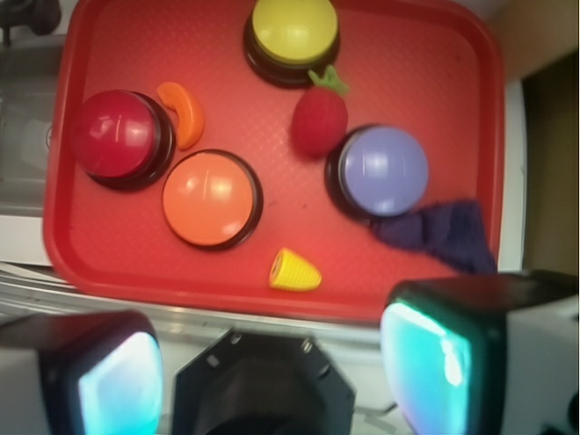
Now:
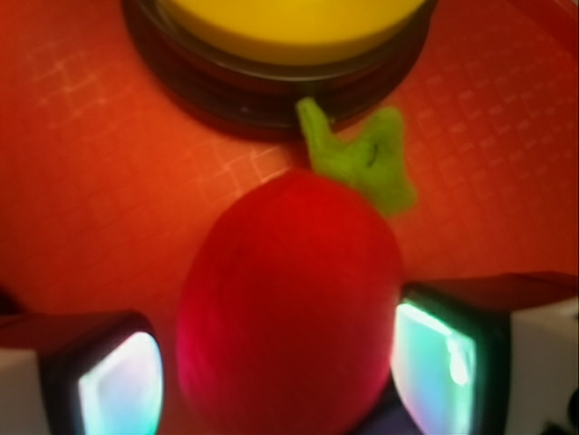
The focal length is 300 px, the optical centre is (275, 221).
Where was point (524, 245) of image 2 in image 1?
[394, 99]
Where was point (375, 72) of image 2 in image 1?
[327, 59]
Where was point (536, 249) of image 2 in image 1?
[400, 100]
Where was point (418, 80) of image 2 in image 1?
[342, 57]
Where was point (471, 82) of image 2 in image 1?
[361, 51]
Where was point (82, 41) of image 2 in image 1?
[234, 72]
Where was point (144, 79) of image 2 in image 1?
[258, 79]
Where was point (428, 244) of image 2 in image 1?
[359, 107]
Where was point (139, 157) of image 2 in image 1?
[264, 103]
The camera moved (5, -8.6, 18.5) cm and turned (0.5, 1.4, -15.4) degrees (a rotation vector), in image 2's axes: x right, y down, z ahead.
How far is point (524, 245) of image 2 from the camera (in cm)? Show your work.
In image 1: (394, 99)
Lens distortion: too large to triangulate
Estimated depth ≈ 9.0 cm
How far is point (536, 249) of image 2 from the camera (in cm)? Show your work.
In image 1: (400, 100)
Lens distortion: too large to triangulate
Estimated depth ≈ 9.1 cm
